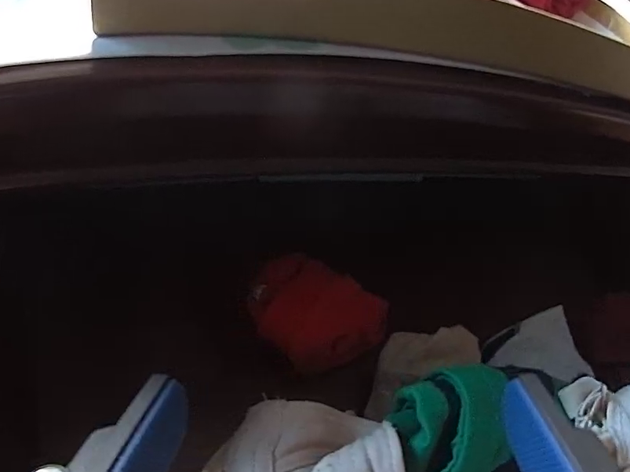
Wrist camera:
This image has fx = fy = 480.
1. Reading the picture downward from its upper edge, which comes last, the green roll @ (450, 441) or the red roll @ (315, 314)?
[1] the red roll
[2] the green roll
2
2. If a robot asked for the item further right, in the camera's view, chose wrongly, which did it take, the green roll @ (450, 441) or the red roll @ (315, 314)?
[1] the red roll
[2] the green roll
1
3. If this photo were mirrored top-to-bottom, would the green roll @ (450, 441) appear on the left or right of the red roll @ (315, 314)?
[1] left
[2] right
2
